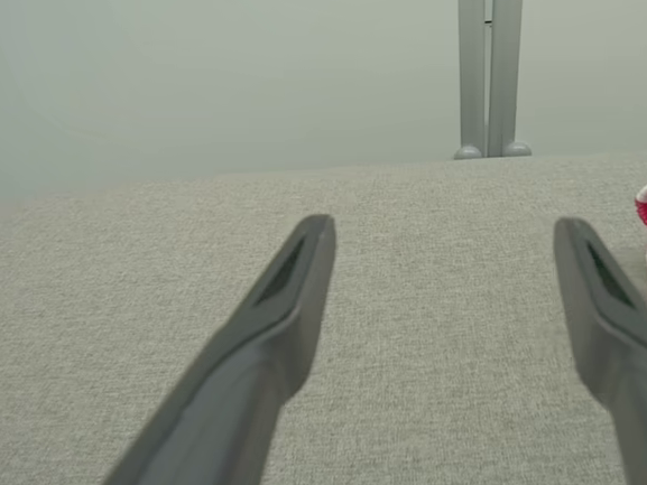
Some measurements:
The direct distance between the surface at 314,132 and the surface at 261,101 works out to eight centimetres.
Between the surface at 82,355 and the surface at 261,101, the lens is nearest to the surface at 82,355.
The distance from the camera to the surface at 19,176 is eighty-three centimetres.
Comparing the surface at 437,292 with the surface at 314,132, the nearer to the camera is the surface at 437,292.
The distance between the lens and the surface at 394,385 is twenty-four centimetres.
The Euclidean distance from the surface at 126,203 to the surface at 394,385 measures twenty-eight centimetres.
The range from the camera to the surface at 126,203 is forty-four centimetres.
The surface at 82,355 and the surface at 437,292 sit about eighteen centimetres from each other.
